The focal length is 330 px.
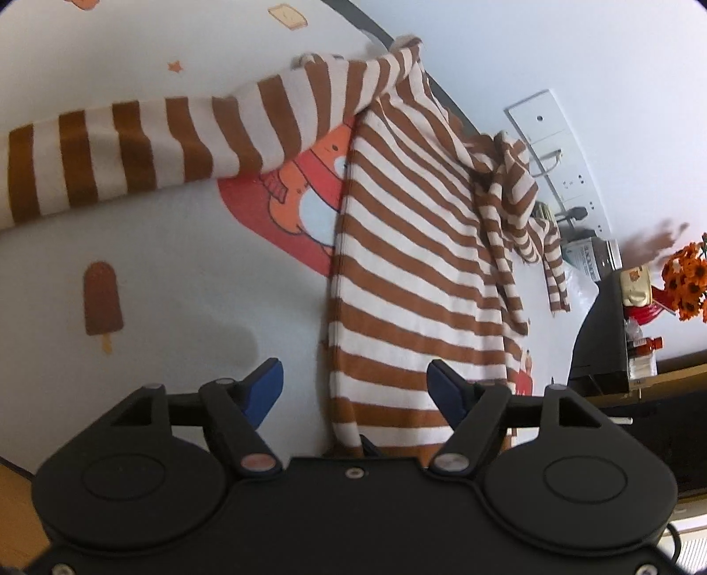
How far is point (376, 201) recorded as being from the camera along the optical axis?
0.865 ft

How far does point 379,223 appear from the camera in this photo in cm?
26.1

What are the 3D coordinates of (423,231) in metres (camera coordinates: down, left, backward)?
(-0.053, -0.065, -0.305)

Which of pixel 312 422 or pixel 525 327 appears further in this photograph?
pixel 525 327

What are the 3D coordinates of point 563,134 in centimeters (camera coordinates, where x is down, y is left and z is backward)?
(-27.7, -37.5, -46.3)

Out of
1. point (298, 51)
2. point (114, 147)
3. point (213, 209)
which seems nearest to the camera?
point (114, 147)

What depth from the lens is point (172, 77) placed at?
0.524ft

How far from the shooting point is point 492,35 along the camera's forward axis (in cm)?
35.7

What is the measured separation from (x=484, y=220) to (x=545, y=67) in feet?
0.999

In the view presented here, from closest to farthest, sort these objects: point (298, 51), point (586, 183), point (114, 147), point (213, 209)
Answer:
point (114, 147) < point (213, 209) < point (298, 51) < point (586, 183)

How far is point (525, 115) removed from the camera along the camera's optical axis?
18.11 inches

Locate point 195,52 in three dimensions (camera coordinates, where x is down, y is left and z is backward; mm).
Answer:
(-169, 115, -173)

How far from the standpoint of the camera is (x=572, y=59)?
1.112 ft

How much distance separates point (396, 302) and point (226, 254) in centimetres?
13.5

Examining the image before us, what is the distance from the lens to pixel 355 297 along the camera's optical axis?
228mm

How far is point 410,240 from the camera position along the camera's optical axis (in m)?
0.287

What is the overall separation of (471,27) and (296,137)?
0.384 meters

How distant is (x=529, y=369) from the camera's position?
43.5 centimetres

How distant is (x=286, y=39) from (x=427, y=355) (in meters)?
0.314

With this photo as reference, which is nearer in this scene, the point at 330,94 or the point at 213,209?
the point at 213,209

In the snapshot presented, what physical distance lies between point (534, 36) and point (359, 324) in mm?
497

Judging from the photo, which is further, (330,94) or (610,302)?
(610,302)

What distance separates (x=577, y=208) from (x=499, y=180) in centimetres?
38.3
